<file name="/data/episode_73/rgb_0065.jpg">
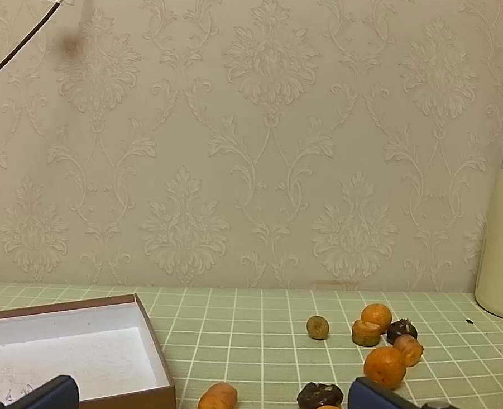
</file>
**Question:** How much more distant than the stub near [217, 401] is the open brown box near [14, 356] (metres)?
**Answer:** Close to 0.082 metres.

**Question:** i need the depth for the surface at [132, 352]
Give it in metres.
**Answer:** About 0.431 metres.

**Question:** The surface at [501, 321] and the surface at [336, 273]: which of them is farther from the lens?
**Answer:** The surface at [336, 273], I'd say.

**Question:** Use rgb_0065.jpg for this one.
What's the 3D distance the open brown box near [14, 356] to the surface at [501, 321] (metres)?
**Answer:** Looks like 0.662 metres.

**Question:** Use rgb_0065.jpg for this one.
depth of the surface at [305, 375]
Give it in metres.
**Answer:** Its depth is about 0.399 metres.

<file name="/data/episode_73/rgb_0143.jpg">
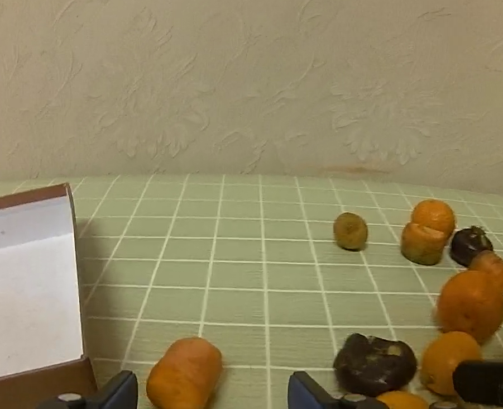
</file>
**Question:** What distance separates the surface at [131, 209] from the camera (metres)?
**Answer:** Around 0.370 metres.

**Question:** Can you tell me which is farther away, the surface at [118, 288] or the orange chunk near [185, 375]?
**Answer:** I think the surface at [118, 288].

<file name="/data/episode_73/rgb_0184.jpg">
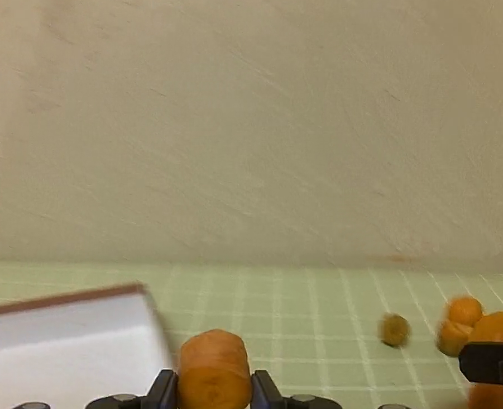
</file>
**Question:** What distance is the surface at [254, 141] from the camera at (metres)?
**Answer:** Its depth is about 0.480 metres.

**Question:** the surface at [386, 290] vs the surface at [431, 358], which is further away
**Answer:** That would be the surface at [386, 290].

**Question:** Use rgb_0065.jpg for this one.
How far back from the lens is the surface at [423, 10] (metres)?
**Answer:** The camera is 0.580 metres from the surface at [423, 10].

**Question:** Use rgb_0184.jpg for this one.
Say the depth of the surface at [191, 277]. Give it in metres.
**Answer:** Somewhere near 0.460 metres.

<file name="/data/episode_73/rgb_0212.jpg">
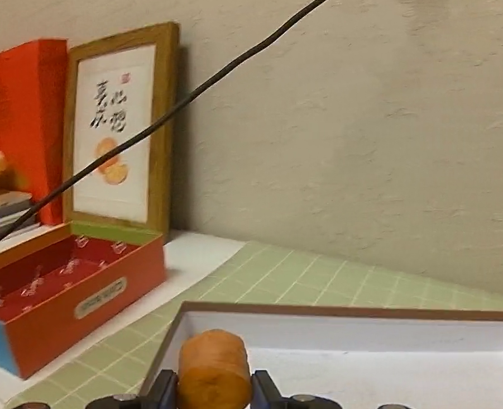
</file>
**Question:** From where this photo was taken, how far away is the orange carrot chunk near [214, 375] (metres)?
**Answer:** That's 0.135 metres.

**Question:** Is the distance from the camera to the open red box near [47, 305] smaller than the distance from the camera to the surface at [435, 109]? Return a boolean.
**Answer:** true

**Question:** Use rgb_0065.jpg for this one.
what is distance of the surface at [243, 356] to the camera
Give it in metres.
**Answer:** Its depth is about 0.439 metres.

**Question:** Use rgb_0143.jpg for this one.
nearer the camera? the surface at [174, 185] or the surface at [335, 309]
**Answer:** The surface at [335, 309] sits closer.

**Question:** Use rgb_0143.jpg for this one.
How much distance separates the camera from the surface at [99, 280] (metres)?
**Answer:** Roughly 0.269 metres.

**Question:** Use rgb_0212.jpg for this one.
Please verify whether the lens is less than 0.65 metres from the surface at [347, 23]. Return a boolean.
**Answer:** true

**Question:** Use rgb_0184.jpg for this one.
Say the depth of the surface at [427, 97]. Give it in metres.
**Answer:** Maybe 0.453 metres.

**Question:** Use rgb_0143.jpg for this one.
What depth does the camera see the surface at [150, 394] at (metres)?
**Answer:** That's 0.169 metres.

